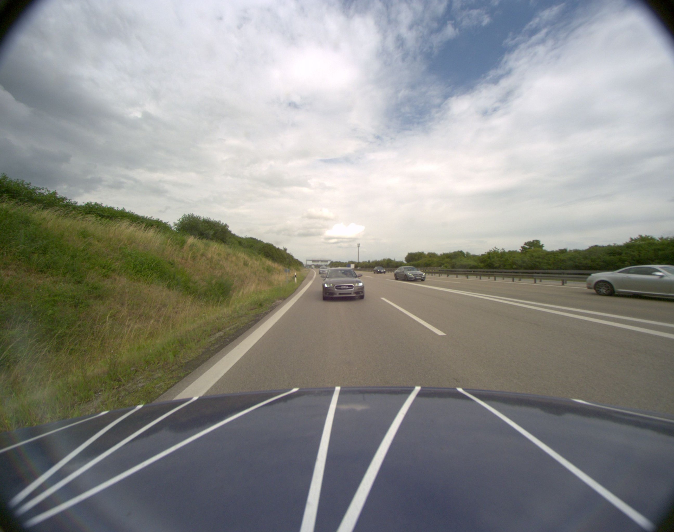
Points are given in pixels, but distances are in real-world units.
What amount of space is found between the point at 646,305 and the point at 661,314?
2.11 m

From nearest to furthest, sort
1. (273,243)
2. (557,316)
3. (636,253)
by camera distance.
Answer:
(557,316) < (636,253) < (273,243)

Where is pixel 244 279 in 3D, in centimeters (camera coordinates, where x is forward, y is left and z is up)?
(1966, 782, -91)

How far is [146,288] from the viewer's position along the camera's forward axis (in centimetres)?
982

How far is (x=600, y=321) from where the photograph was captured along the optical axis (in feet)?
20.7

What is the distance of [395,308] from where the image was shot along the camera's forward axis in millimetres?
9109

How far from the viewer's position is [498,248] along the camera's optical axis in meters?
67.8

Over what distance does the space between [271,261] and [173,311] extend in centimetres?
3848

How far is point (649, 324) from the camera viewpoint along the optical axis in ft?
19.4

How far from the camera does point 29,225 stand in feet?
28.0

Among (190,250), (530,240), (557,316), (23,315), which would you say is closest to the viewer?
(23,315)

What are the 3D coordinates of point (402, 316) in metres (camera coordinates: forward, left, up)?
(7.68, -2.09, -1.53)

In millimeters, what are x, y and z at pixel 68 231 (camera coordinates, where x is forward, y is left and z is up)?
(9904, 11289, 1552)

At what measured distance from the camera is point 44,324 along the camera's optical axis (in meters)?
5.62

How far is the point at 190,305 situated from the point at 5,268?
5134 mm

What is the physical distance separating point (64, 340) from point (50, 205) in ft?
58.0

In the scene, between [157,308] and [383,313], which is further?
[157,308]

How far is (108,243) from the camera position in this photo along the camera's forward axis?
37.6 ft

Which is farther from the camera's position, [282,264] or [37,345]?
[282,264]

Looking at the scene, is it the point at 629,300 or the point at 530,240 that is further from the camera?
the point at 530,240

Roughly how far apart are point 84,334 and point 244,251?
102 ft

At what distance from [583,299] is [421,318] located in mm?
8719

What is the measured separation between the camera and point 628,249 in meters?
27.9
